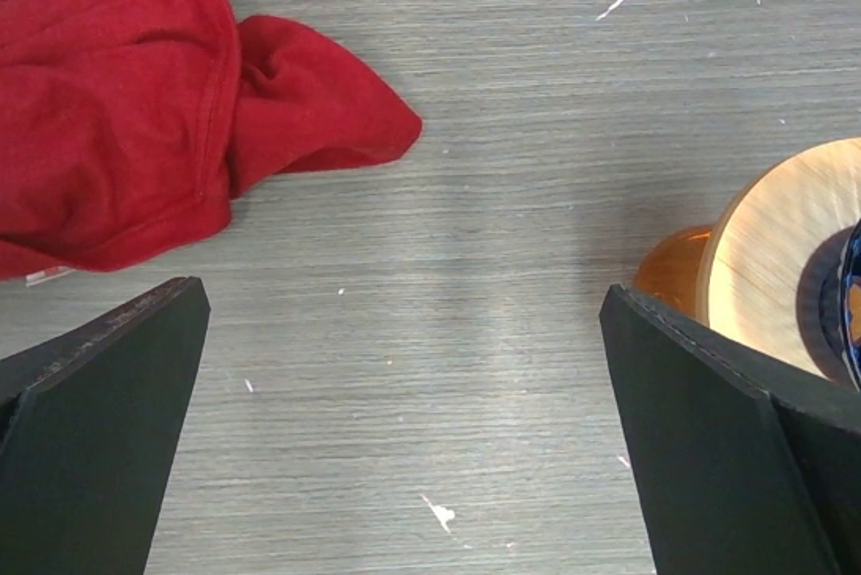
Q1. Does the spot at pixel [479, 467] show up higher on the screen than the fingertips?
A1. No.

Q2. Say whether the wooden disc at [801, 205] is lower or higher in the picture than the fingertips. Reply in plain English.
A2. The wooden disc at [801, 205] is higher in the picture.

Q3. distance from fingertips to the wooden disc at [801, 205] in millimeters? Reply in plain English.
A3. The Euclidean distance from the gripper fingertips to the wooden disc at [801, 205] is 158 mm.

